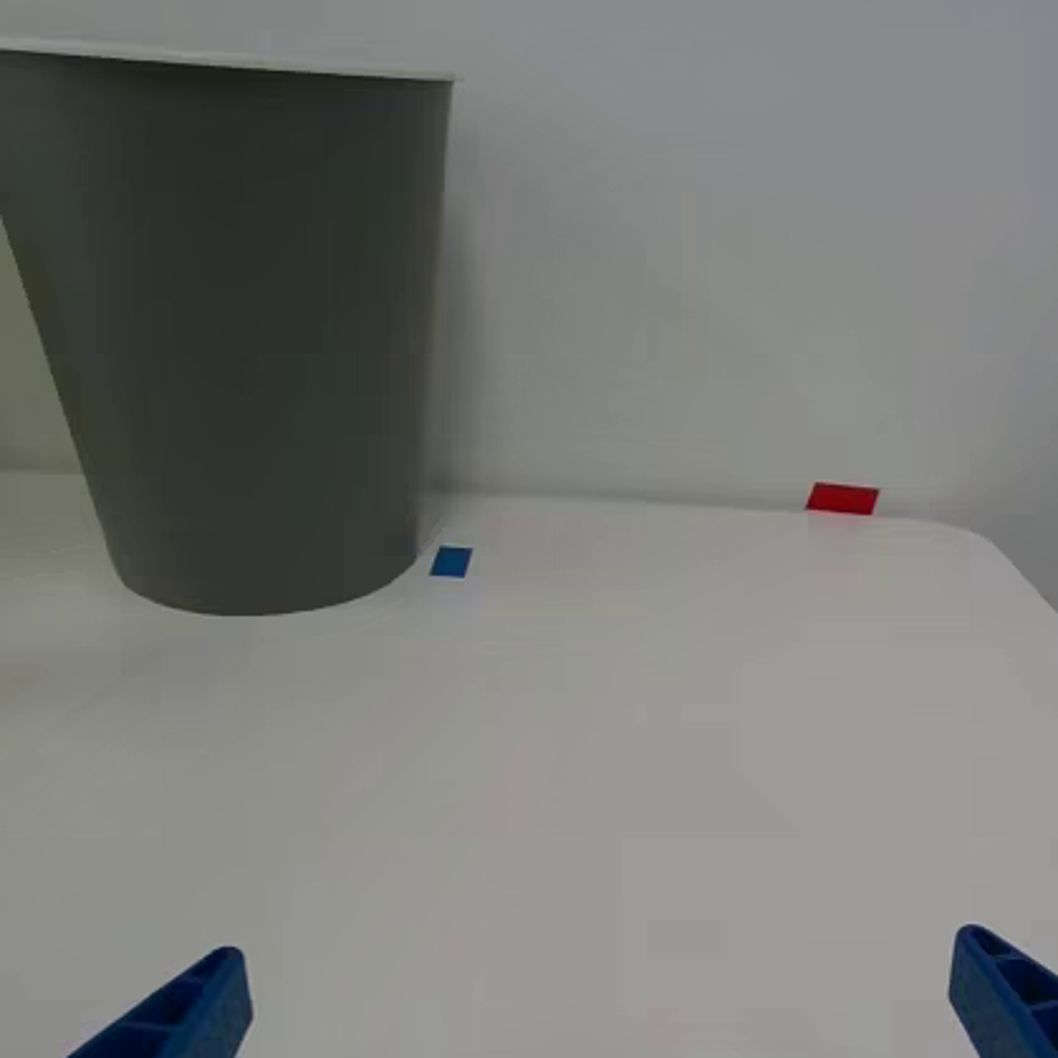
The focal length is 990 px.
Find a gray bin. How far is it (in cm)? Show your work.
Pixel: (238, 326)
Edge pixels: (188, 608), (226, 66)
Apparent span = √((226 − 188)² + (608 − 66)²) = 543 px
Actual span ≈ 23.0 cm
Distance = focal length × actual span ÷ apparent span = 990 × 23.0 ÷ 543 = 41.9 cm
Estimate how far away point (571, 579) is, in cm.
52.9
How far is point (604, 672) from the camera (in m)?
0.450
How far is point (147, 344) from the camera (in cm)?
39.6
